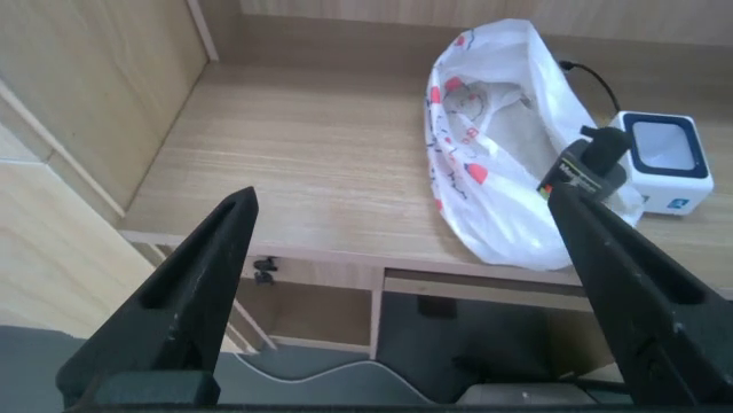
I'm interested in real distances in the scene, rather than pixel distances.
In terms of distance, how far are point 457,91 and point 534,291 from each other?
0.309m

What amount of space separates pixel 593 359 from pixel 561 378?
0.145 m

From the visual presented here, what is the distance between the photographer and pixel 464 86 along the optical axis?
0.569m

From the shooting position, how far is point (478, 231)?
0.401m

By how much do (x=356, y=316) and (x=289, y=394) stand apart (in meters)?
0.270

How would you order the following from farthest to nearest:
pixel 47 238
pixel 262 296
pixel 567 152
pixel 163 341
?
pixel 262 296 > pixel 47 238 > pixel 567 152 > pixel 163 341

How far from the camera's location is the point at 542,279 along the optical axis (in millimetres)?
427

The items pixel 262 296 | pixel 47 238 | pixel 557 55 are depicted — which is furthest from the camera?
pixel 262 296

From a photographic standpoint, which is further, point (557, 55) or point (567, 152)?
point (557, 55)

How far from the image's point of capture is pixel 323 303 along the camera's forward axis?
984mm

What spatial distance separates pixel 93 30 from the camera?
375 millimetres

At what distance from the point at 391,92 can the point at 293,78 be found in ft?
0.501

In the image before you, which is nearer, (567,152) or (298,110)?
(567,152)

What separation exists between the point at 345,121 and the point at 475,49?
0.207 m

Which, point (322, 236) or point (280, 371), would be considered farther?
point (280, 371)

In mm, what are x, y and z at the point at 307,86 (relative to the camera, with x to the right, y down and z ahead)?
(-90, -194, 573)

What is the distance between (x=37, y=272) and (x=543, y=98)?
2.559ft

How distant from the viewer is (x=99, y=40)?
1.257 ft

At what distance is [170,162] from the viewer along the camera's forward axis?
1.594ft

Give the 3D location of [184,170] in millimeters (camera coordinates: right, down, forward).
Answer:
(-233, -55, 480)

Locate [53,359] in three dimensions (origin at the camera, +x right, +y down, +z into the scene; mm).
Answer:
(-880, 408, 1049)

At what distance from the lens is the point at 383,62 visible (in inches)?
24.07

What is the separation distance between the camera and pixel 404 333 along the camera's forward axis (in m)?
1.062
